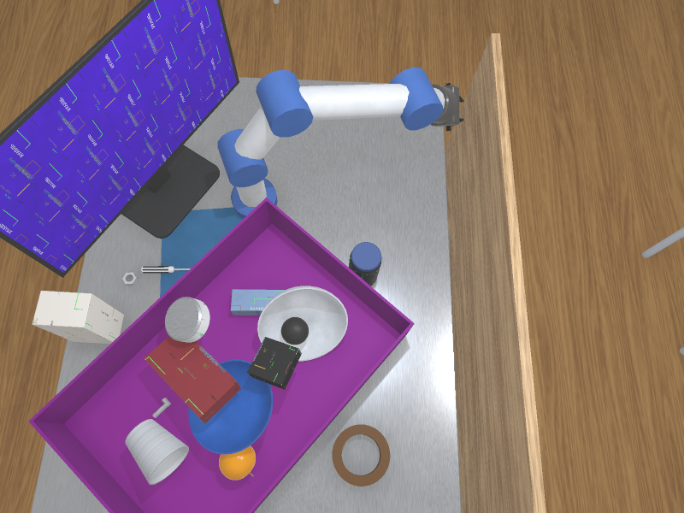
estimated depth of the can at pixel x=187, y=320 (cm)	98.8
camera-to-jar at pixel x=366, y=262 distance (cm)	104.0
greater camera distance (the point at x=125, y=495, the point at x=169, y=203)	point at x=169, y=203
measured depth of the bowl at pixel x=313, y=312 (cm)	108.8
